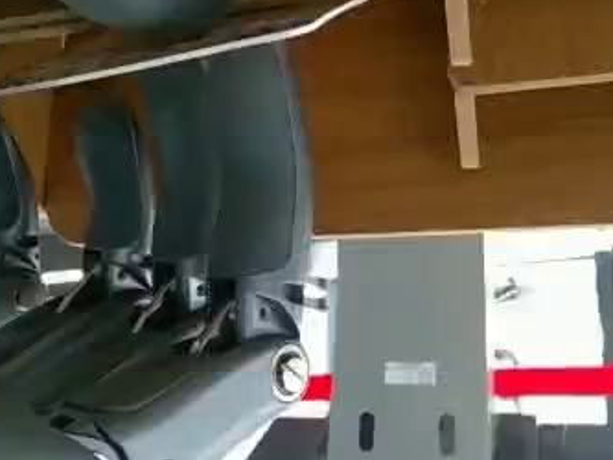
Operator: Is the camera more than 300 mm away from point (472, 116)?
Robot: No.
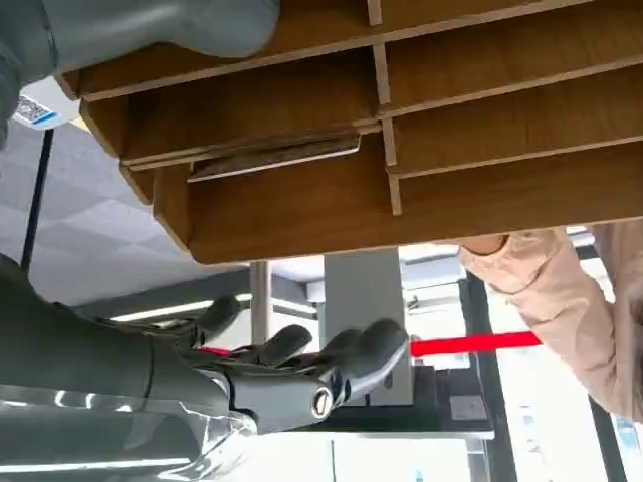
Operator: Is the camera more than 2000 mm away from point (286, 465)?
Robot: Yes.
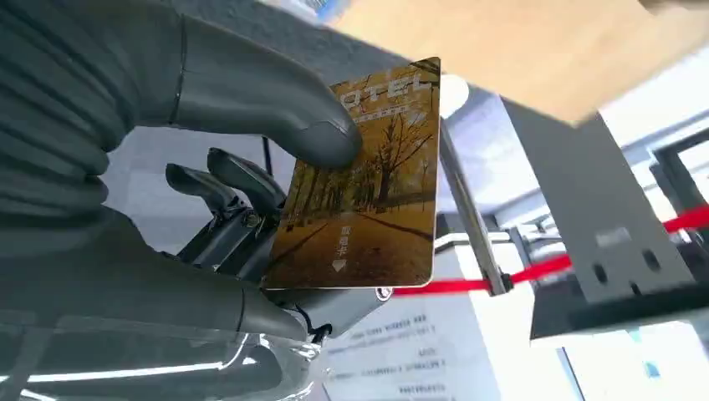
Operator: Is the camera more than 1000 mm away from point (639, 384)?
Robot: Yes.
